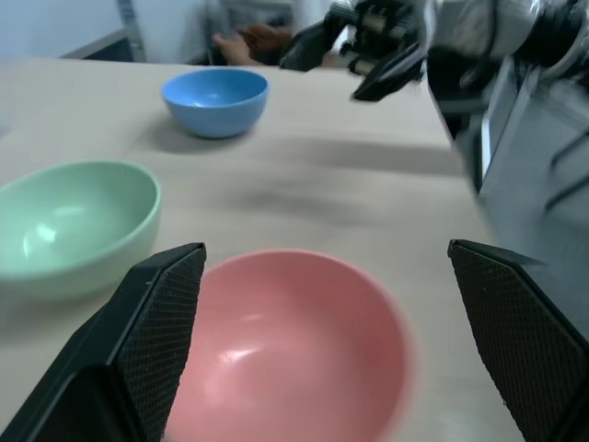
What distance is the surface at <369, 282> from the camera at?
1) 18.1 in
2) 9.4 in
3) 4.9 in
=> 2
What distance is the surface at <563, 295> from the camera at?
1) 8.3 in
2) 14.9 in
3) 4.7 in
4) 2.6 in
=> 4
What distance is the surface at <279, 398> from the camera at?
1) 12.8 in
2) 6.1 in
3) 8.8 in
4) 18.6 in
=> 3
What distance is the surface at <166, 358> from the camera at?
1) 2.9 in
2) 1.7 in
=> 1
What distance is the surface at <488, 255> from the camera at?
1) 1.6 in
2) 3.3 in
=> 2
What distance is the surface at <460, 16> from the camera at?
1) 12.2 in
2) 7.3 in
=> 1
